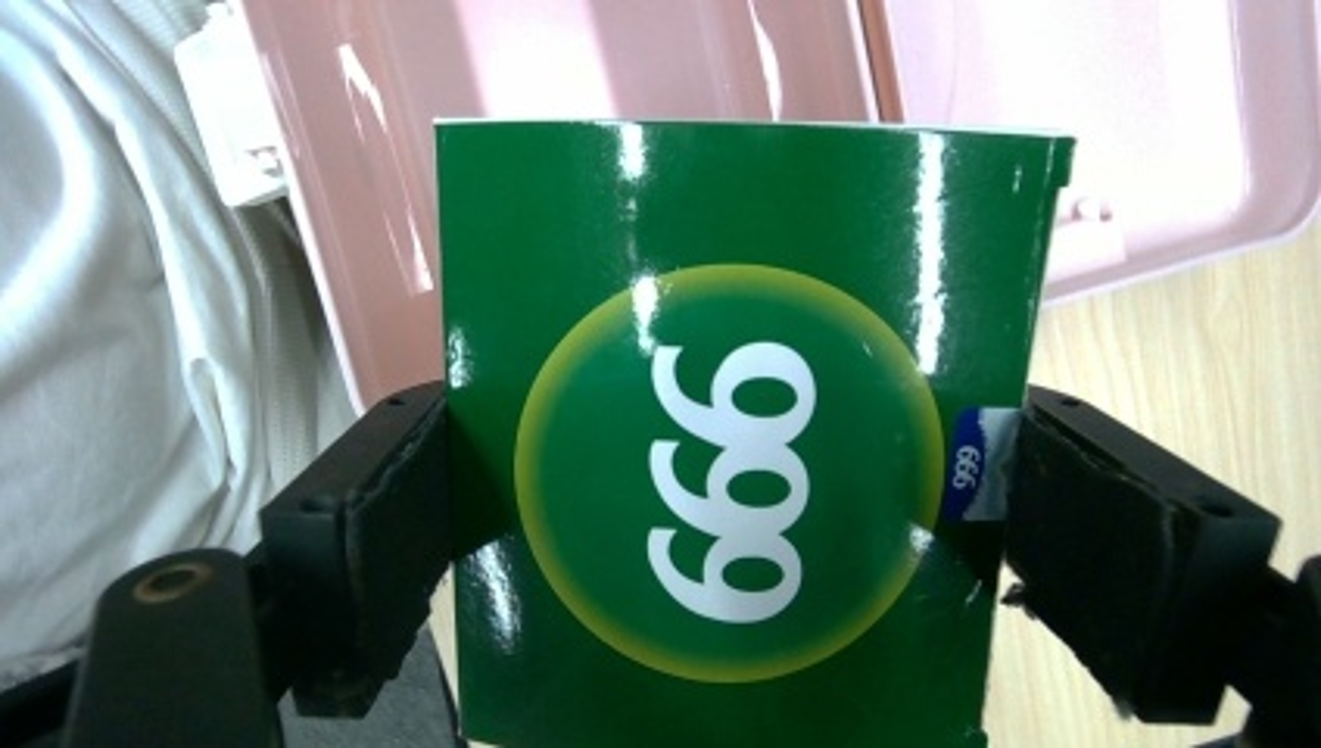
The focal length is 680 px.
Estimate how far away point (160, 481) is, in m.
0.324
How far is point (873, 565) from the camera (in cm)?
8.6
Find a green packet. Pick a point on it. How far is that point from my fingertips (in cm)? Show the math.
Where the fingertips would meet: at (713, 412), depth ≈ 11.2 cm
Green packet: at (739, 294), depth ≈ 7.9 cm
Forward = object depth - fingertip depth = 7.9 - 11.2 = -3.3 cm
Right of the fingertips ≈ 0.1 cm
Down from the fingertips ≈ -1.6 cm
Straight-line distance = √(forward² + right² + down²) = √((-3.3)² + 0.1² + (-1.6)²) = 3.7 cm
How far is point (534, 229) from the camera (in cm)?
8.0
